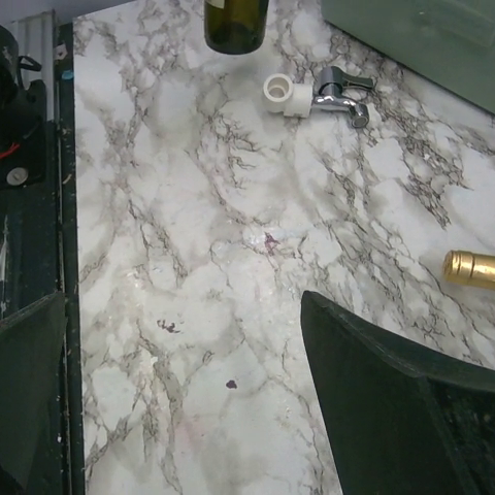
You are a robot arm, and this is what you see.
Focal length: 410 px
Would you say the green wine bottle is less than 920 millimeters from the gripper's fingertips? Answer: yes
